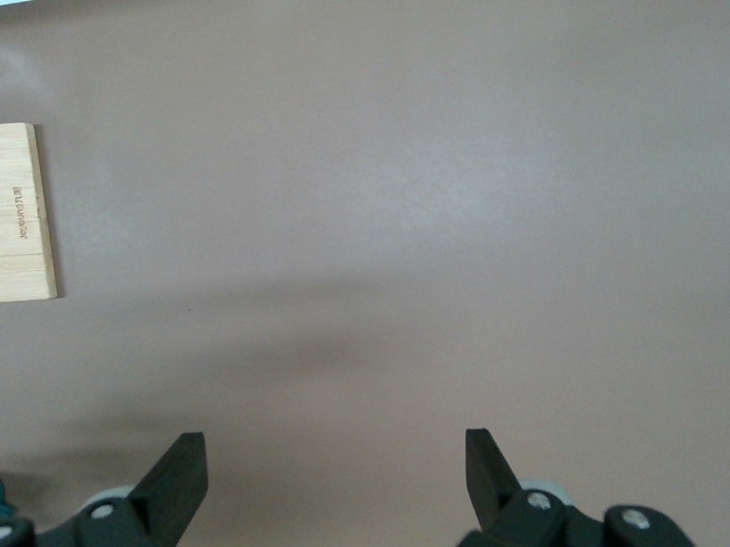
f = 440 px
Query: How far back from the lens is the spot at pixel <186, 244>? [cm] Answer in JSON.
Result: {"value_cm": 61.0}
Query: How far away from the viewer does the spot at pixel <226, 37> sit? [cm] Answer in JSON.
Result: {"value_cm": 58.1}
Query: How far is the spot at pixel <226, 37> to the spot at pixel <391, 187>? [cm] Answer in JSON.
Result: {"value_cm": 29.7}
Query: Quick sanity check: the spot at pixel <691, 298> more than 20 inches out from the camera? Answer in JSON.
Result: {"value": true}
